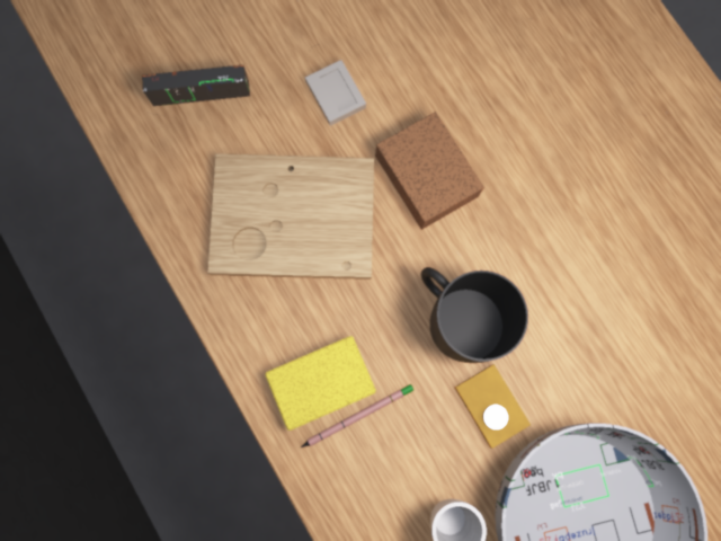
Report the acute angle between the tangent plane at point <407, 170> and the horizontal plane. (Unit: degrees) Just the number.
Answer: 0
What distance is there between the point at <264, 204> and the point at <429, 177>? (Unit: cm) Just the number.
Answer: 19.8
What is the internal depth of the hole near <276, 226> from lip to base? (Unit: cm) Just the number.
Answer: 0.5
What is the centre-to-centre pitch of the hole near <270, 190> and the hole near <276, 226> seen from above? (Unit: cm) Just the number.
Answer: 4.5
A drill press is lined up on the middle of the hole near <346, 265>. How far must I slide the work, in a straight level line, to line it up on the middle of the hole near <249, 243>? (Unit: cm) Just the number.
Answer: 11.7
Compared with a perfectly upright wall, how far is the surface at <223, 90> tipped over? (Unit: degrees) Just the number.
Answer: 0
